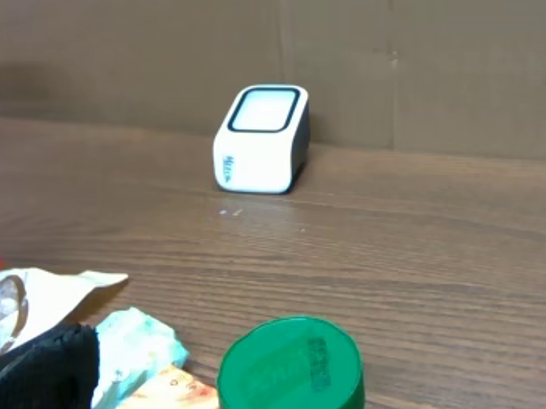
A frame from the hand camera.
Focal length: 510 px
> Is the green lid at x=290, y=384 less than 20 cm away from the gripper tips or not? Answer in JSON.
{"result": true}
